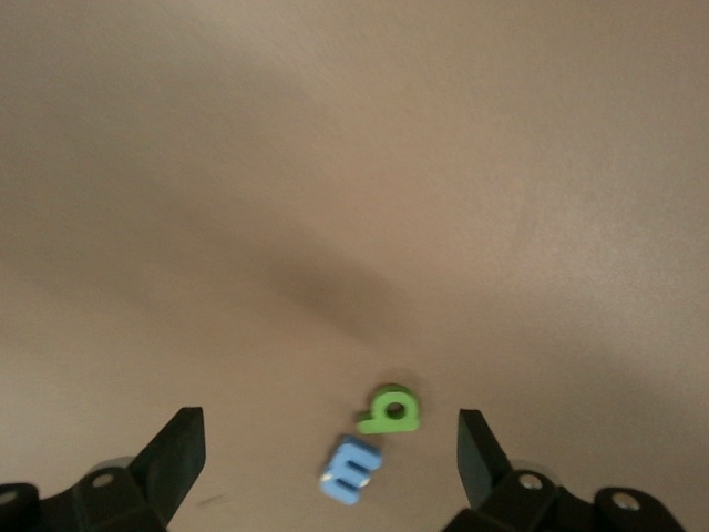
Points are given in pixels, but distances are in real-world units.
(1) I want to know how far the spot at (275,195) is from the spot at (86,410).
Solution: 0.172 m.
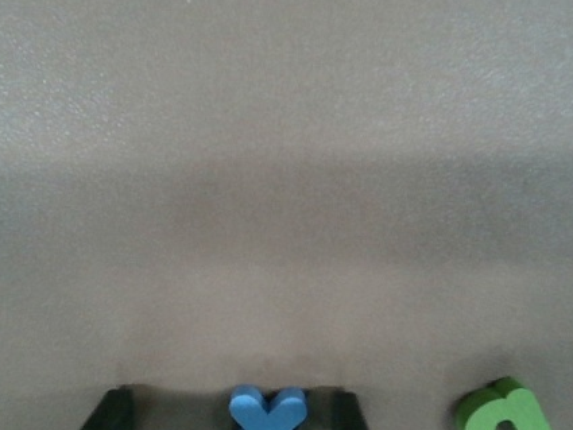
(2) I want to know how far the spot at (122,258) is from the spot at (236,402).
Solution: 0.052 m.
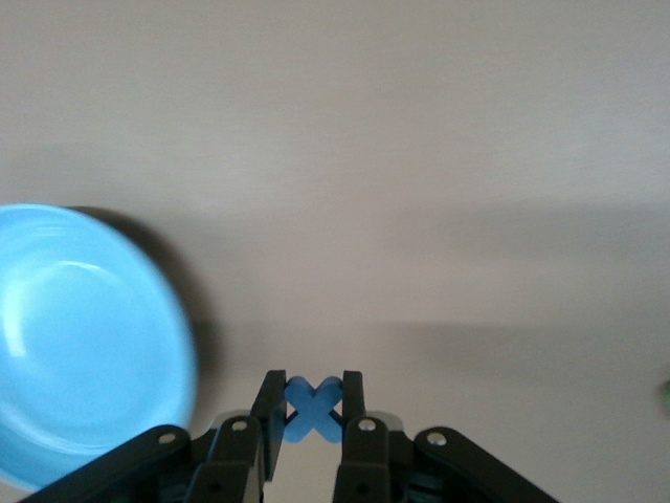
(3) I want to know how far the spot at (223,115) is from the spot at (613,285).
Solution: 0.255 m.
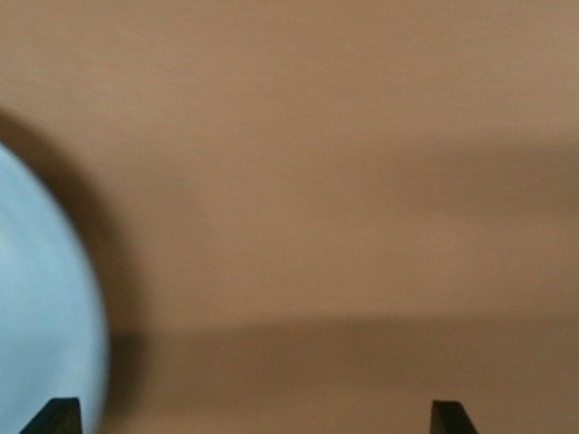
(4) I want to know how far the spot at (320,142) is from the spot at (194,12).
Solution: 0.072 m.
